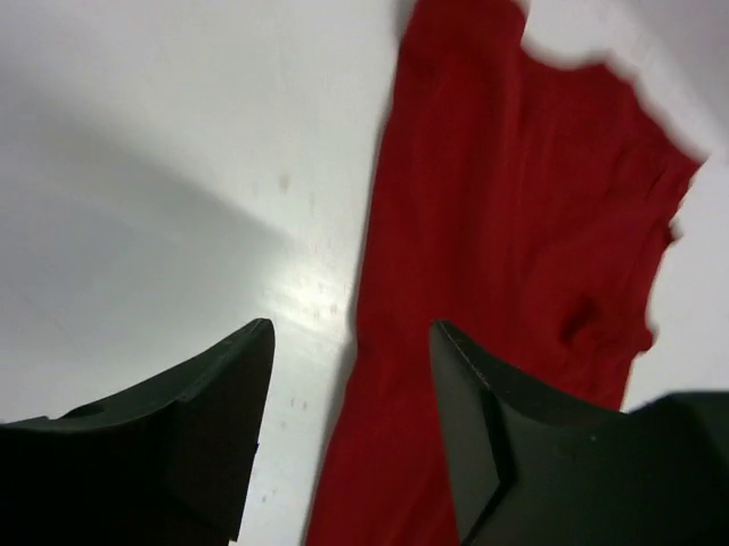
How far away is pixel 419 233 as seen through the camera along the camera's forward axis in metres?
0.27

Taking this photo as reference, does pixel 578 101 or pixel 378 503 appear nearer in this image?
pixel 378 503

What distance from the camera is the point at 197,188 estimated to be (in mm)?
219

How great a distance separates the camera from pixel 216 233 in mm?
224

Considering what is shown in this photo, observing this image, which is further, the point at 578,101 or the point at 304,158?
the point at 578,101

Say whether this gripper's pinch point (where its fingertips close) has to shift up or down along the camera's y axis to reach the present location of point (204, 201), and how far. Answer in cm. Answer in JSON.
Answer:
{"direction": "up", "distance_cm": 5.3}

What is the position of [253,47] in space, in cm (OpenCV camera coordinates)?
(-5.7, -11.6, 22.4)

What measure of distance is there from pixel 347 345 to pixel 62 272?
0.483ft

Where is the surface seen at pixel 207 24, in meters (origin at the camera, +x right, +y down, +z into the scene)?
(-0.077, -0.122, 0.214)

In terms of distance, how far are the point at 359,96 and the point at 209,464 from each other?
0.21 m

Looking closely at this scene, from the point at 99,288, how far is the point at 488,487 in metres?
0.20

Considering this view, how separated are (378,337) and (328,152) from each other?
11.0 cm

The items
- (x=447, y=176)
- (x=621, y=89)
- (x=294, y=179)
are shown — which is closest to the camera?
(x=294, y=179)

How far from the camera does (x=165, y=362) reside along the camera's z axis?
220 millimetres

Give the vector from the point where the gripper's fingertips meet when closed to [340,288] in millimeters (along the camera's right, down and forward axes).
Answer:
(-10, -9, 107)

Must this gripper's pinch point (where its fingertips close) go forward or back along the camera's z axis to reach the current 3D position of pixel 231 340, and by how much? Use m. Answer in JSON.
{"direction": "back", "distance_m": 0.027}

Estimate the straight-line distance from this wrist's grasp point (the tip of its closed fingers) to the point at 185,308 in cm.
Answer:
11.1

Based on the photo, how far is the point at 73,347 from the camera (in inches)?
7.97

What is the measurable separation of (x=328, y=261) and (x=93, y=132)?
0.417ft

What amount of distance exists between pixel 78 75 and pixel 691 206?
48.3 cm

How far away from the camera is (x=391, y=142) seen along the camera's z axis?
26.2 centimetres

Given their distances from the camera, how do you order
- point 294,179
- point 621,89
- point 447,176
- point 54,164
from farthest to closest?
1. point 621,89
2. point 447,176
3. point 294,179
4. point 54,164

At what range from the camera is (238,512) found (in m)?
0.11

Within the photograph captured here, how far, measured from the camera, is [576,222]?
336 millimetres

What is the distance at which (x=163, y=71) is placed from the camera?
20.7 cm

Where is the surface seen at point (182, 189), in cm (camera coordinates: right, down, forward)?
(-9.0, -4.2, 21.6)

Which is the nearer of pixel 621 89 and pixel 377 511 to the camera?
pixel 377 511
